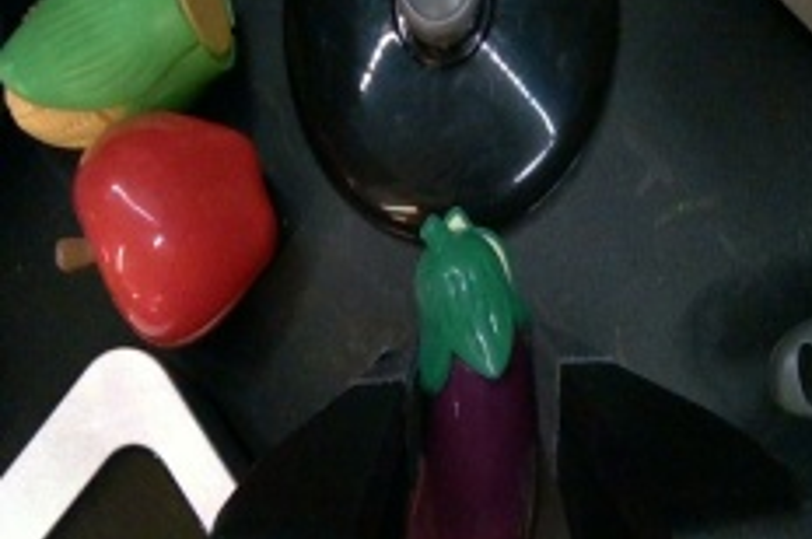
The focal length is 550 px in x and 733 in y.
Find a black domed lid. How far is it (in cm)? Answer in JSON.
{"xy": [449, 29], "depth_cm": 16.6}
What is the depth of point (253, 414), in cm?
19.1
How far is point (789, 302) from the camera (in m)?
0.175
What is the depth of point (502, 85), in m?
0.178
